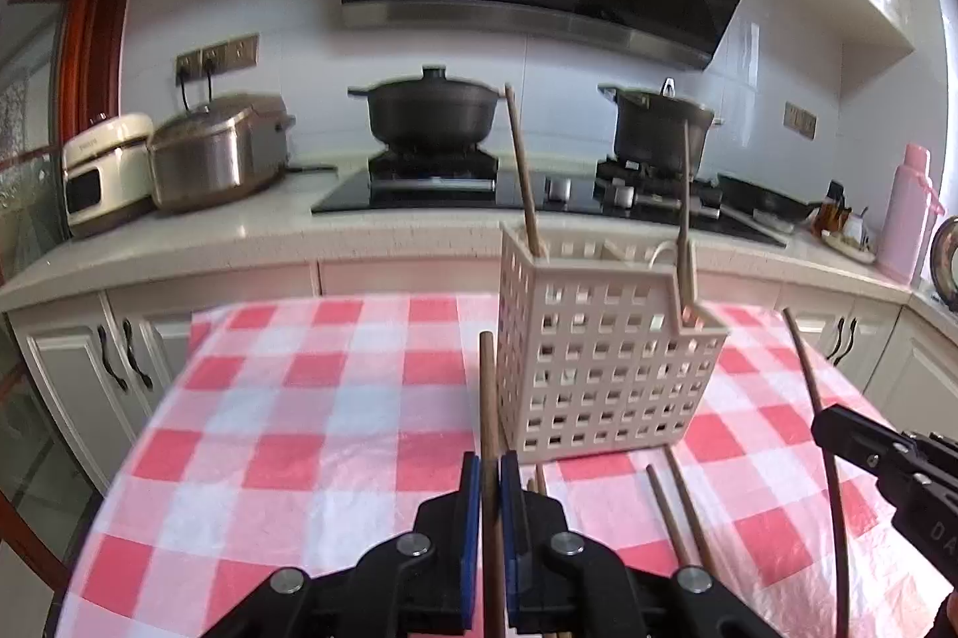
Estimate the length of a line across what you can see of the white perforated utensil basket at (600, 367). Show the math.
True span ~ 15.6 cm
Edge pixels: (607, 451), (617, 235)
Span in pixels = sqrt((617 - 607)**2 + (451 - 235)**2) = 216 px
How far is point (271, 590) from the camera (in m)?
0.061
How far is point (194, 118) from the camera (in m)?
0.477
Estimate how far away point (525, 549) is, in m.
0.079
